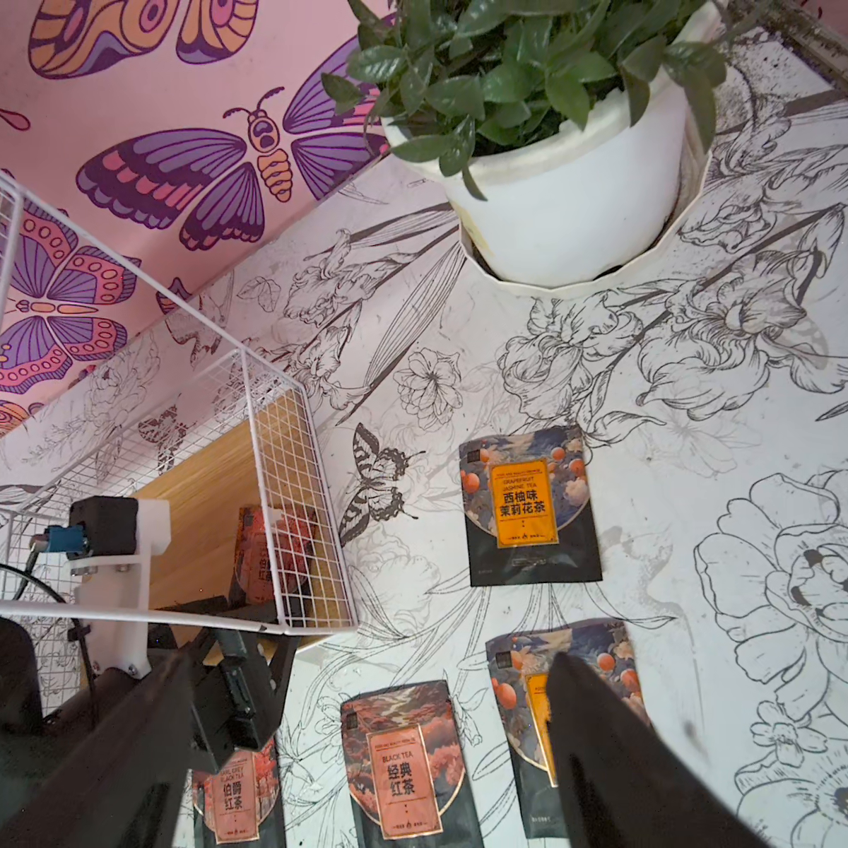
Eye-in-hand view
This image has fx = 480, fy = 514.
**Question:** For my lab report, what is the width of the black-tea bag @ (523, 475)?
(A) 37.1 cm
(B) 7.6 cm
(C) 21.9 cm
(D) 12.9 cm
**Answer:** (B)

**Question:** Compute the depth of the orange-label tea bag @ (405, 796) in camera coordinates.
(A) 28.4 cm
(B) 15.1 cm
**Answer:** (A)

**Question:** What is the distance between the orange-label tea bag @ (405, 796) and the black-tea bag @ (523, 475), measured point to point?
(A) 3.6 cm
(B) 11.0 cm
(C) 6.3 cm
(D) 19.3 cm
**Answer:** (D)

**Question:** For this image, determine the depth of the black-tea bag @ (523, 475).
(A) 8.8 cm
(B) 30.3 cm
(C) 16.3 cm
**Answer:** (B)

